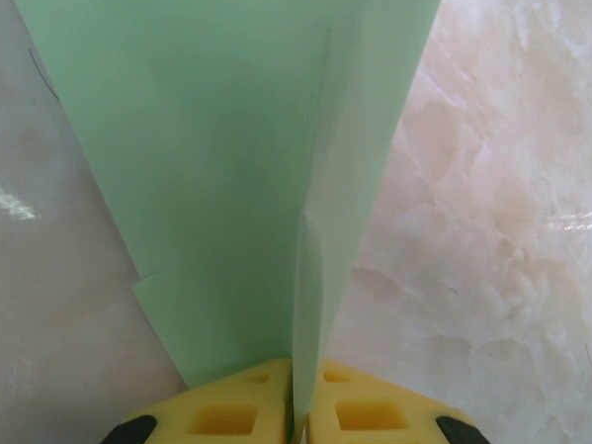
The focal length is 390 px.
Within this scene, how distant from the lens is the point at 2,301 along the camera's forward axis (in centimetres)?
6.8

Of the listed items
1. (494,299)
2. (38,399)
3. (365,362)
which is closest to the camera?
(38,399)

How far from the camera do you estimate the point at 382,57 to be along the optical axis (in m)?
0.11

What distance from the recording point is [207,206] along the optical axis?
0.276 ft

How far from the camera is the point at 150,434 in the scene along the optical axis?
0.06 meters

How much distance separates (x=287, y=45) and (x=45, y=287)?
0.07 m

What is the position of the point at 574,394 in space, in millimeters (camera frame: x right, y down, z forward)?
(113, 70, 156)

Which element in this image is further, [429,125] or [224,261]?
[429,125]

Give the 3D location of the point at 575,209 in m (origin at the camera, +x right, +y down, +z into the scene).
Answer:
(0.118, -0.005, 0.162)

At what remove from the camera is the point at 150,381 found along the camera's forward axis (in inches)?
3.10

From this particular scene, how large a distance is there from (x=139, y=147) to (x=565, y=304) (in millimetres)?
167

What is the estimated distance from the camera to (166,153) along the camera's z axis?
80 mm

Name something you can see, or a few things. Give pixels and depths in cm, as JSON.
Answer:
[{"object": "table", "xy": [493, 234], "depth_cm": 13.5}]

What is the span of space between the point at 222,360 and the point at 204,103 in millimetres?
56

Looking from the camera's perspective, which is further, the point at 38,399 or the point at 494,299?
the point at 494,299

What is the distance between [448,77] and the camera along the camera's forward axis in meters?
0.13

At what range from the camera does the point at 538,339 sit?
145mm

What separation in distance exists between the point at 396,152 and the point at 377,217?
0.068 feet
